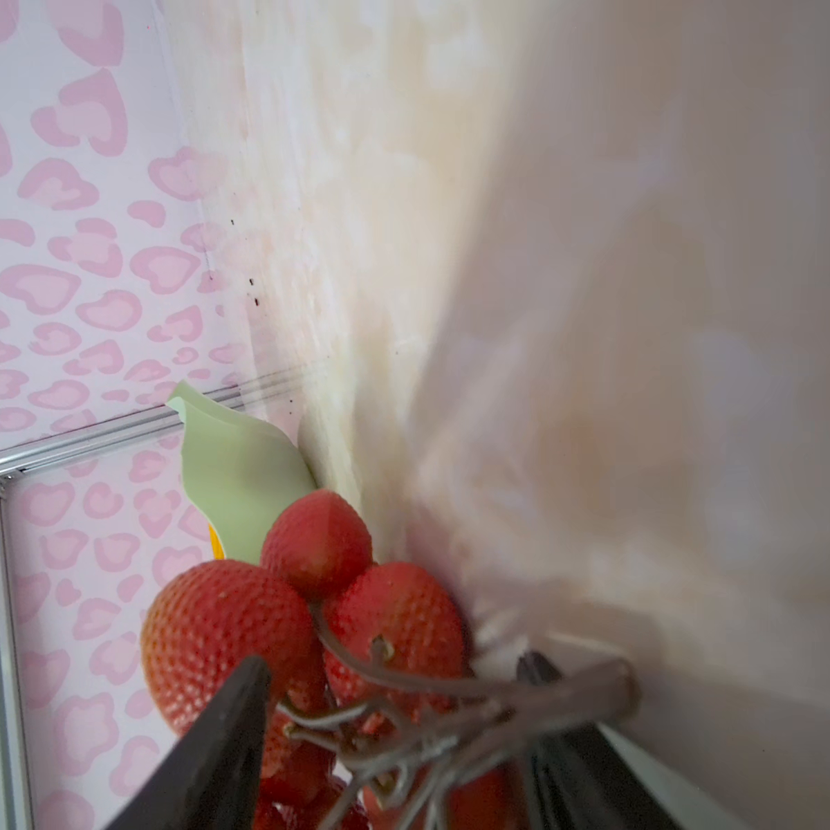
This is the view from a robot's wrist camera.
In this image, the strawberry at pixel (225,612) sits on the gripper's left.
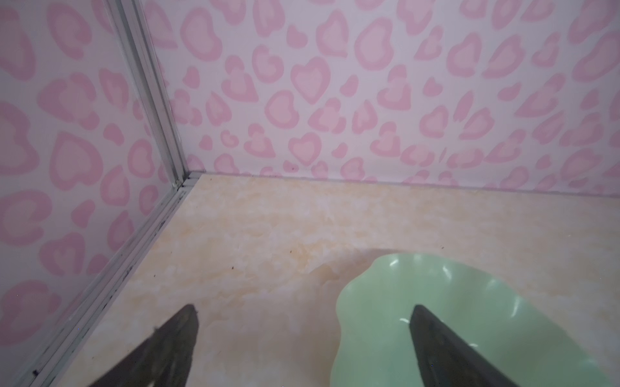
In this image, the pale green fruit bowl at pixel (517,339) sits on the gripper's right.
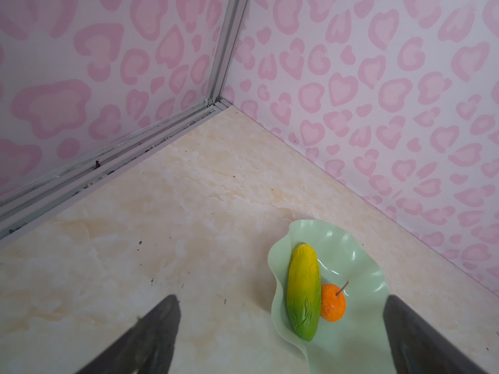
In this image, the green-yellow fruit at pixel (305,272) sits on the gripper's right.
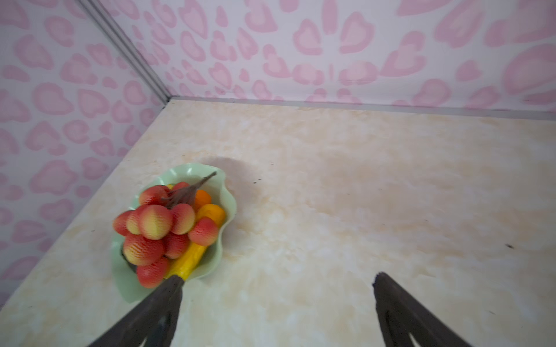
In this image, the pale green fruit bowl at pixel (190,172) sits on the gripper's left.
